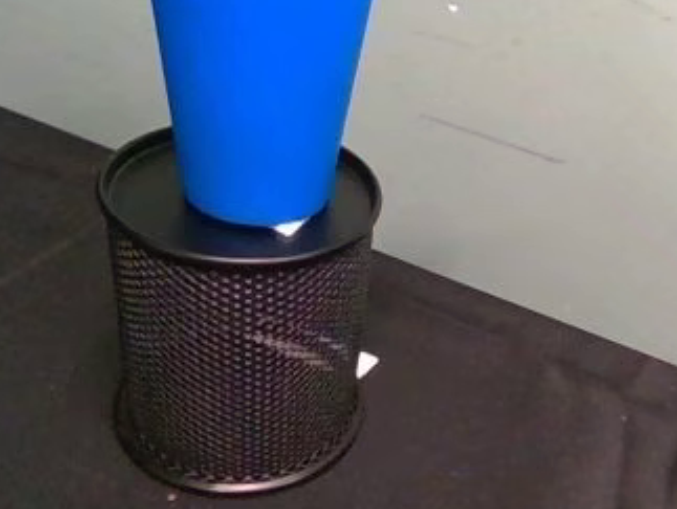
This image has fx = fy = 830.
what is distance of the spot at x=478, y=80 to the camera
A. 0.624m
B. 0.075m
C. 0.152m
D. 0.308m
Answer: A. 0.624m
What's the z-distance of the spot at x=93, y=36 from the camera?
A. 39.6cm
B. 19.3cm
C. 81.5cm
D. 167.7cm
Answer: C. 81.5cm
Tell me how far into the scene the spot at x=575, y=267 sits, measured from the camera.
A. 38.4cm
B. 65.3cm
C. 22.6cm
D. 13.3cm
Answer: B. 65.3cm
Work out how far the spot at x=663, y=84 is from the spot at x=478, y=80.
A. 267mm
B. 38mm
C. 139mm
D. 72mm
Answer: C. 139mm
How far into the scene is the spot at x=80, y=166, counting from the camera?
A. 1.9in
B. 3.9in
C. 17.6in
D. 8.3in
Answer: C. 17.6in
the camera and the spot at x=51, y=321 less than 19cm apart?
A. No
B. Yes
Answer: A. No
